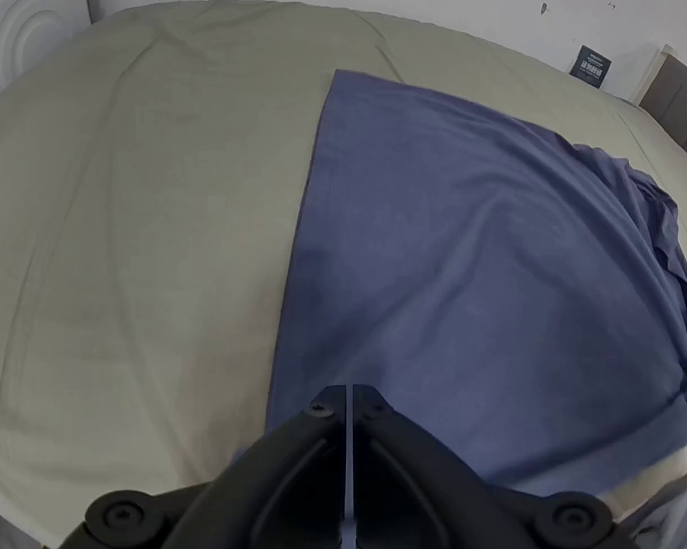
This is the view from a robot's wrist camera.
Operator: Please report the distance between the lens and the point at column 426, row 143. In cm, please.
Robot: Its depth is about 32.9 cm.
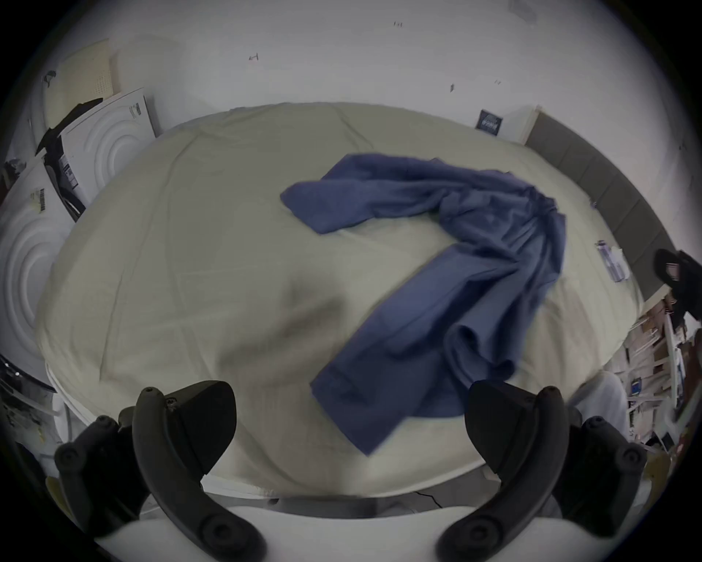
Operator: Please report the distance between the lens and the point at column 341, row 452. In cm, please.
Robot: Its depth is about 10.9 cm.
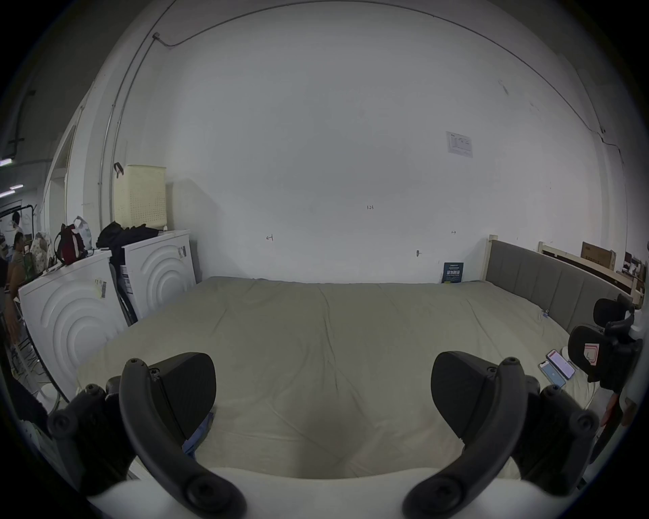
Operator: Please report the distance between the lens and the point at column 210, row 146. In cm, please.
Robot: Its depth is about 108.9 cm.
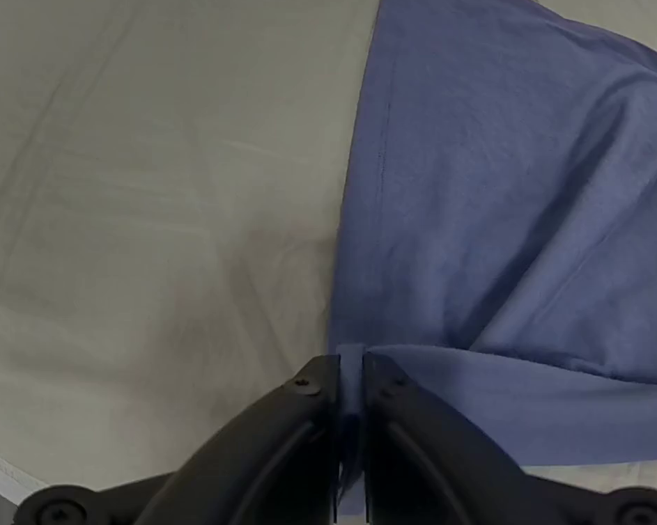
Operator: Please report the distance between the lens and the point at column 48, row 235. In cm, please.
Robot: Its depth is about 17.2 cm.
